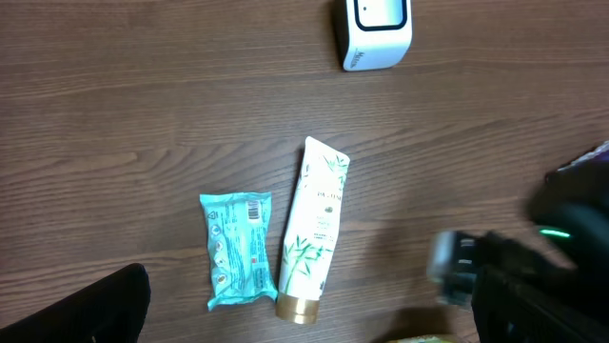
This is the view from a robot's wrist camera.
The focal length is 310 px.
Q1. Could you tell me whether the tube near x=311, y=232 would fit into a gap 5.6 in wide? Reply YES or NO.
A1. YES

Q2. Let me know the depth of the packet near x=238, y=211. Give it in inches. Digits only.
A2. 14.5

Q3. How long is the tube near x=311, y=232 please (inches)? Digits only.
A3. 8.0

